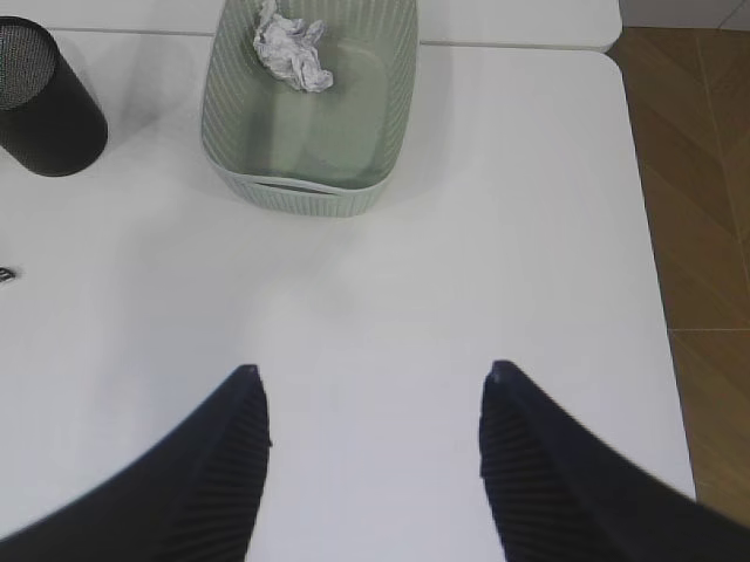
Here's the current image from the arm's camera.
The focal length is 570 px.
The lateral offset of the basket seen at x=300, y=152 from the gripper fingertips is 0.057 m left.
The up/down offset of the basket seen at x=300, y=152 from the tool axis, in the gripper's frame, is 0.055 m down.
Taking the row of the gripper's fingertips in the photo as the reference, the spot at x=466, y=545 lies below it.
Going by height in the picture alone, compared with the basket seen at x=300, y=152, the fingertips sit lower.
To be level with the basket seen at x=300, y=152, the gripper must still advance 0.414 m.
